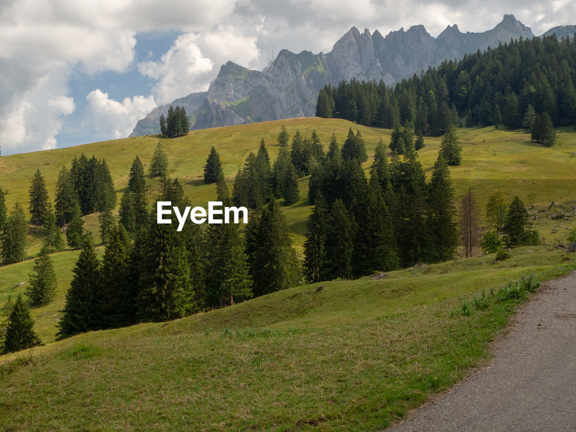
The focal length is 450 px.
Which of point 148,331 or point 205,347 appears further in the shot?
point 148,331

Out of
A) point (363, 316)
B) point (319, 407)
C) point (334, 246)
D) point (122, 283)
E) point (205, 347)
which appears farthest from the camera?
point (334, 246)

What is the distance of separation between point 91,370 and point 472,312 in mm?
18986

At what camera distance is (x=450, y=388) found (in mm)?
14430

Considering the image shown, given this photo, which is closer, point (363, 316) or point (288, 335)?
point (288, 335)

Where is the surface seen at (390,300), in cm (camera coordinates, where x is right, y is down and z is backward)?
(823, 693, -3777)

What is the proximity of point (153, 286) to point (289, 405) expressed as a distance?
148ft

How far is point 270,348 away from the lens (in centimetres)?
2265

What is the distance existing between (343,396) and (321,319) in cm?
1965

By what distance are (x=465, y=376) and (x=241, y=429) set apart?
750cm

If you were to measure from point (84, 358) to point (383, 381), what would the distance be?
16218 mm

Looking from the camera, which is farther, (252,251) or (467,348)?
(252,251)

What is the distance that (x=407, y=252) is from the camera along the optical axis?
255 ft

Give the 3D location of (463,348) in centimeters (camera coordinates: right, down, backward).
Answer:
(668, 510, -1798)

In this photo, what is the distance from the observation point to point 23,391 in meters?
18.2

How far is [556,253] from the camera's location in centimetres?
4573

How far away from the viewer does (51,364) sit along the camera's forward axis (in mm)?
22387

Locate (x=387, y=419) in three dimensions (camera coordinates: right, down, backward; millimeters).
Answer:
(2641, 5475, -12454)

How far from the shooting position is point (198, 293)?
65.8 metres

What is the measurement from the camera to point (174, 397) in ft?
54.5

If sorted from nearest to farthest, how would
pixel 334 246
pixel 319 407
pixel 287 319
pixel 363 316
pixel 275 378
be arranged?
1. pixel 319 407
2. pixel 275 378
3. pixel 363 316
4. pixel 287 319
5. pixel 334 246

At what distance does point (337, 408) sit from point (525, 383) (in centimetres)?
569

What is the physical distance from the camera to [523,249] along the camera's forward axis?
180ft
